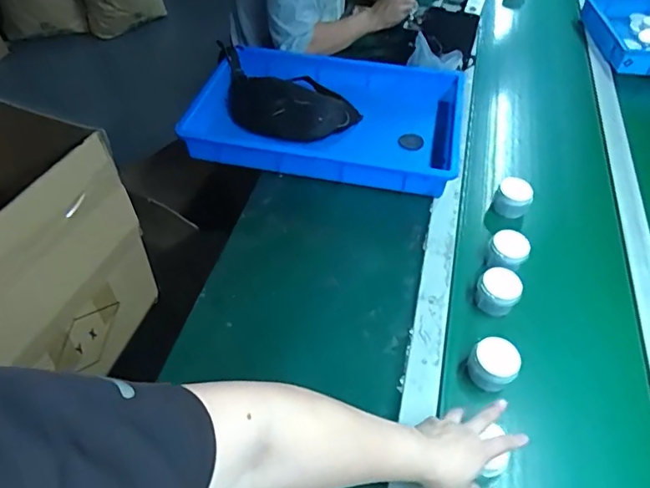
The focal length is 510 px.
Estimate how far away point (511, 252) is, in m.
0.856
